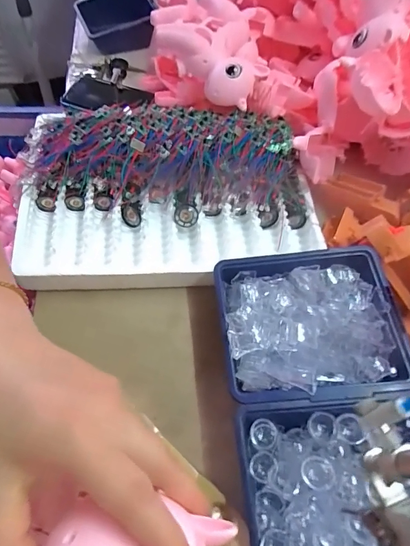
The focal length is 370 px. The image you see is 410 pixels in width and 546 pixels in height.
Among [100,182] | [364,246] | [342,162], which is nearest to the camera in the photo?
[364,246]

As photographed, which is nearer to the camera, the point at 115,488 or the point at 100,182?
the point at 115,488

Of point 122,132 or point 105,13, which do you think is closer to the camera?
point 122,132

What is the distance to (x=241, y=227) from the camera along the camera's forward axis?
475 mm

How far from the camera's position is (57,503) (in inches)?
7.64

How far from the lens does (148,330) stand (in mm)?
411

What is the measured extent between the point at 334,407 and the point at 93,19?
2.211 ft

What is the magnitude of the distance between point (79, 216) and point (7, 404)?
0.322m

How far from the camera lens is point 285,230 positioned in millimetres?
458

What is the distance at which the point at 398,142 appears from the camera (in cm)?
48.2

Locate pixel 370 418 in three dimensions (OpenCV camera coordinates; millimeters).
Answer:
(77, 69, 183)

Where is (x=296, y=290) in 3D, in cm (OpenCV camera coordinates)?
(9.0, 1.7, 38.1)

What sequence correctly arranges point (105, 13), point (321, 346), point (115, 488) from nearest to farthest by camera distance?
point (115, 488)
point (321, 346)
point (105, 13)

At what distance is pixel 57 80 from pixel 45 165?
3.484 feet

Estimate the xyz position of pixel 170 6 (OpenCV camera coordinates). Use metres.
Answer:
(-0.055, -0.407, 0.571)

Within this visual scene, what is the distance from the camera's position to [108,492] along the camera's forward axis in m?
0.148

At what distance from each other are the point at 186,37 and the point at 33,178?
0.278 metres

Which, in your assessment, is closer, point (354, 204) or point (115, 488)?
point (115, 488)

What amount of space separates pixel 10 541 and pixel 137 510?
0.058 meters

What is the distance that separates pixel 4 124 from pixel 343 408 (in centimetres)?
102.1

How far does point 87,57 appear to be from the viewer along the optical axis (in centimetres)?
61.2

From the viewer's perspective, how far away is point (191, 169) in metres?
0.453

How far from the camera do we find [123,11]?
2.019ft
